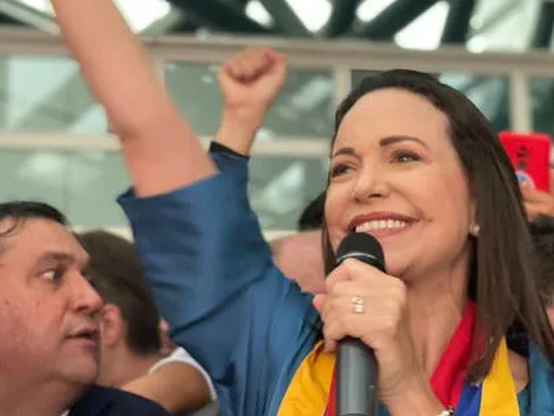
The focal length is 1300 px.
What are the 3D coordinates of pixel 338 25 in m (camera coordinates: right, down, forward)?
(0.42, -1.26, 8.97)

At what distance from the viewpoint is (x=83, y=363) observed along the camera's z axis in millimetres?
2540

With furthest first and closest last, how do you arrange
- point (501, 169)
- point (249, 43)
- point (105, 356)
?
point (249, 43) > point (105, 356) > point (501, 169)

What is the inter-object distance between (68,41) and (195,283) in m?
0.34

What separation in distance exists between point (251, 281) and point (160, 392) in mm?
1321

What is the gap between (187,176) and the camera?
5.38ft

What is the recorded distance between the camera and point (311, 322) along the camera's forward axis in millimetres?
1731

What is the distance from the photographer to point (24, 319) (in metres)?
2.55

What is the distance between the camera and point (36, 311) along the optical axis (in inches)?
101

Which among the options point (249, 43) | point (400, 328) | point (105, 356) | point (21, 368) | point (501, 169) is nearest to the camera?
point (400, 328)

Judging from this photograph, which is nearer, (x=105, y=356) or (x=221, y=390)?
(x=221, y=390)

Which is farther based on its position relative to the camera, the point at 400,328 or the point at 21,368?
the point at 21,368

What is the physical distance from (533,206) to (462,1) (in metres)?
6.31

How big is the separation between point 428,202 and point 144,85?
41cm

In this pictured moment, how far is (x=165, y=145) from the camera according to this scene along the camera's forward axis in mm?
1627

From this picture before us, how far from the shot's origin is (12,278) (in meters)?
2.60

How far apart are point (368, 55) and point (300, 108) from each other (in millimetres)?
606

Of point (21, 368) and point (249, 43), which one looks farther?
point (249, 43)

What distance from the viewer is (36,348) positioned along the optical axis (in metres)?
2.53

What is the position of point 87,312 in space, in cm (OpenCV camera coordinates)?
(-38, 21, 262)

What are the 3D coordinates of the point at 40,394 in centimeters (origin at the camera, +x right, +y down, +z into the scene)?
(-46, 36, 253)

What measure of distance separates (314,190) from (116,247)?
17.1 ft

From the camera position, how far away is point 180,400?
9.71ft
